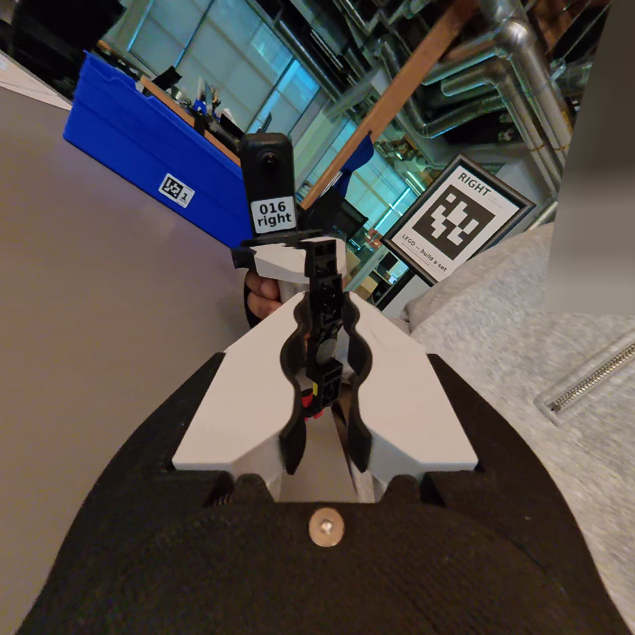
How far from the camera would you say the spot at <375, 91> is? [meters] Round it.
3.87 meters

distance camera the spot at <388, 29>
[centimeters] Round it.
358 centimeters

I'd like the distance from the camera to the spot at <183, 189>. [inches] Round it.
18 inches

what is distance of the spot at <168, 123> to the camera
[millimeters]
406 millimeters

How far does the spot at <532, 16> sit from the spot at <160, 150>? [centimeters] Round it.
346 centimeters

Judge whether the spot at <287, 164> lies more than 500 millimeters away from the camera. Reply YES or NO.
NO

